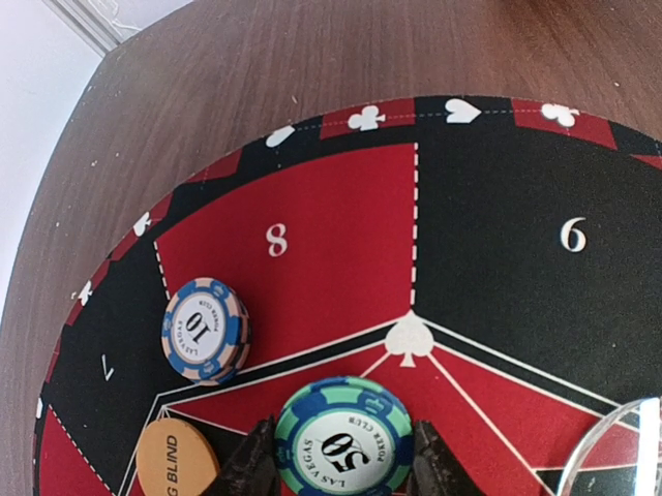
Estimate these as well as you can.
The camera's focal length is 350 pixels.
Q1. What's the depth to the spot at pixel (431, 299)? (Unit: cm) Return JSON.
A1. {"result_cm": 11.0}

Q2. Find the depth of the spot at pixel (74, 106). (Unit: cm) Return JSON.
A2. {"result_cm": 30.7}

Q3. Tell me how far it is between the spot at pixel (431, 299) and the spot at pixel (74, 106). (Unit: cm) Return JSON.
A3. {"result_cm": 44.6}

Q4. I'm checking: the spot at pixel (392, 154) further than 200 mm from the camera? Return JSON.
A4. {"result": false}

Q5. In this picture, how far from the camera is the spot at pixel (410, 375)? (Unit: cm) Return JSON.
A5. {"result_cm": 10.4}

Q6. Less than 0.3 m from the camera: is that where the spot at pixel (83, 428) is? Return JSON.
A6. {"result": true}

